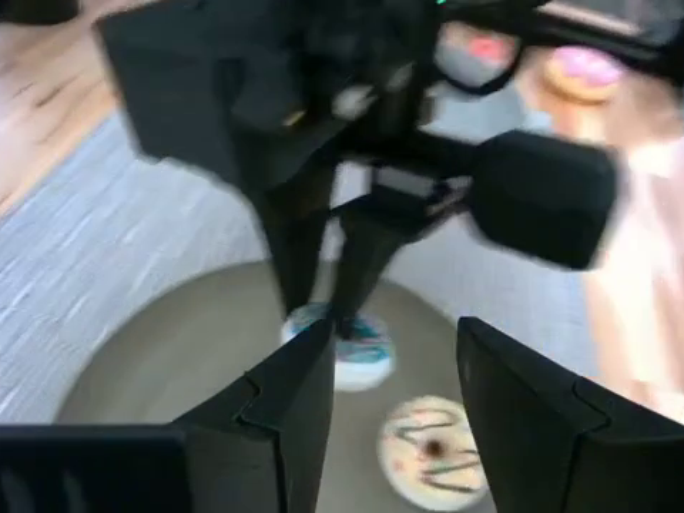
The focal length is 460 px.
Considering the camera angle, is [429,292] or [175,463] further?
[429,292]

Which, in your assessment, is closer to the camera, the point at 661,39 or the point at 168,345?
the point at 168,345

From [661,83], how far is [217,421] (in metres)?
0.722

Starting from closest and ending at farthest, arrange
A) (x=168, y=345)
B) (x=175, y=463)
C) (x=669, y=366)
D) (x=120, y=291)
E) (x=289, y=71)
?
(x=175, y=463)
(x=289, y=71)
(x=168, y=345)
(x=120, y=291)
(x=669, y=366)

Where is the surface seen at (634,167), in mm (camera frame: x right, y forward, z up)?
(281, 431, 86)

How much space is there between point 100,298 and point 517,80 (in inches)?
18.62

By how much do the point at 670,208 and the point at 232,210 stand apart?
372mm

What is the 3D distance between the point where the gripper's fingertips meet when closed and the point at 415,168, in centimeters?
6.6

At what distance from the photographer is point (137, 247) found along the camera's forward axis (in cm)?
27.5

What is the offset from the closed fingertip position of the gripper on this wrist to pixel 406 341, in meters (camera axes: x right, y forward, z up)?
(0.021, 0.137, -0.025)

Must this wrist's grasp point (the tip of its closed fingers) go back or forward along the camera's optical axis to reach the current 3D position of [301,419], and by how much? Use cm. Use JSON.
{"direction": "back", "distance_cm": 3.9}

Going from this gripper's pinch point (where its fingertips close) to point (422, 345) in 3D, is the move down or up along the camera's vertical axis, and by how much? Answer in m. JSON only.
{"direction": "down", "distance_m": 0.027}

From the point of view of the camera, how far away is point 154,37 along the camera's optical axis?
0.097 meters

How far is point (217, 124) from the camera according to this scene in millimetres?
101

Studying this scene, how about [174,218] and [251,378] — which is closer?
[251,378]

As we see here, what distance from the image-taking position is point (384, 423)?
0.220m

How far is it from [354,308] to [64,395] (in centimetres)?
12.5

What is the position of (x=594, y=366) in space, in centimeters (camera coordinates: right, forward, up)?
(15.1, 26.8, -6.6)

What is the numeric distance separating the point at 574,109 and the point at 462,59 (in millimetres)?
134

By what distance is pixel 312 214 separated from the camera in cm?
19.7

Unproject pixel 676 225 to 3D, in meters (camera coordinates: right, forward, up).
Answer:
(0.283, 0.377, 0.026)

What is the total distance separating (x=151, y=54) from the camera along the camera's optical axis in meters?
0.098

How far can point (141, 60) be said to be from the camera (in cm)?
10.0

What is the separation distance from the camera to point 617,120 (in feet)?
1.604

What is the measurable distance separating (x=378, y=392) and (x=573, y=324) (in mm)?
144

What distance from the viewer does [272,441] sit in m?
0.057

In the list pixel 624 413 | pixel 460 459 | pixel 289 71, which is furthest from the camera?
pixel 460 459
